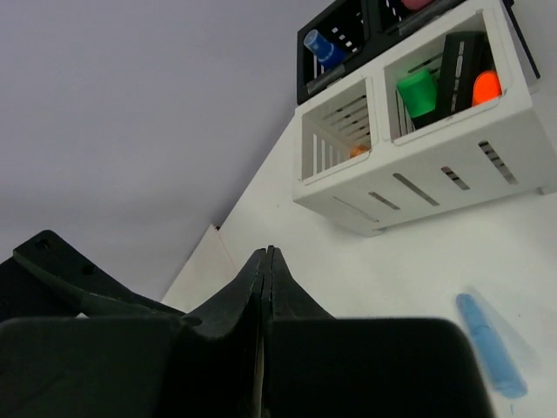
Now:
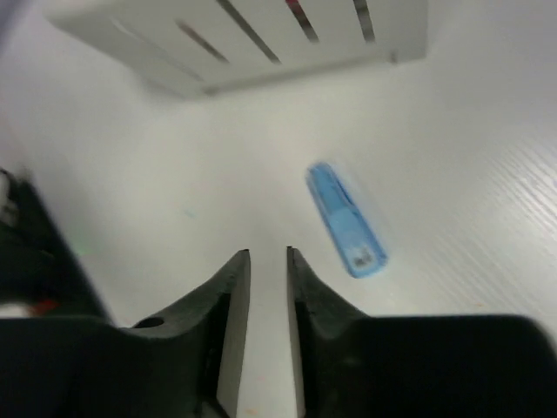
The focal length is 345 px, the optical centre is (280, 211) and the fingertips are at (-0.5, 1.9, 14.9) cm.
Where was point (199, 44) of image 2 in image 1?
[381, 201]
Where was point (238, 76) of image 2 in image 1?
[406, 218]
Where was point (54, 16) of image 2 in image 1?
[297, 198]
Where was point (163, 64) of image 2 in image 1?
[353, 215]
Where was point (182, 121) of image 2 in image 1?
[359, 252]
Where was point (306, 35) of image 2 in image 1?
[458, 186]
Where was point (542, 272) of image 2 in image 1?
out of view
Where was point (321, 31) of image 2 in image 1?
[470, 182]
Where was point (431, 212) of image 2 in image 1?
out of view
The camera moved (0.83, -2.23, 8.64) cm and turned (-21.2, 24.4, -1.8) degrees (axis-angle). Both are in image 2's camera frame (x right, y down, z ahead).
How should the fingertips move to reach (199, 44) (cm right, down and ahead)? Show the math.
Same point in image 1: (381, 201)
Lens distortion: small
With the camera's turn undone = (381, 201) rotated by (21.2, -24.4, 1.8) degrees = (234, 67)
Shift in x = 234 - 199 = 35 px
Pixels from centre = 234 - 280 = -46 px
Depth = (focal length · move right - pixels from centre · move ahead) / shift = (345 · 0.83 - (-46) · 8.64) / 35 = (286.35 - (-397.44)) / 35 = 683.79 / 35 = 19.5 cm
Right of the camera = (x - centre x) · depth / focal length = (199 - 280) · 19.5 / 345 = -4.6 cm
Down from the camera = (y - centre y) · depth / focal length = (44 - 211) · 19.5 / 345 = -9.4 cm
From the fingertips = (right, down, depth) - fingertips = (-4.6, -9.4, 19.5) - (-0.5, 1.9, 14.9) = (-4.1, -11.3, 4.6) cm
Between the fingers? no
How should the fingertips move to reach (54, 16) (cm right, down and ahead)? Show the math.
Same point in image 1: (297, 198)
Lens distortion: small
With the camera's turn undone = (297, 198) rotated by (21.2, -24.4, 1.8) degrees = (139, 51)
Shift in x = 139 - 54 = 85 px
Pixels from centre = 139 - 280 = -141 px
Depth = (focal length · move right - pixels from centre · move ahead) / shift = (345 · 0.83 - (-141) · 8.64) / 85 = (286.35 - (-1218.24)) / 85 = 1504.59 / 85 = 17.7 cm
Right of the camera ≈ -11.7 cm
Down from the camera ≈ -10.1 cm
From the fingertips = (right, down, depth) - fingertips = (-11.7, -10.1, 17.7) - (-0.5, 1.9, 14.9) = (-11.2, -12.0, 2.8) cm
Between the fingers? no
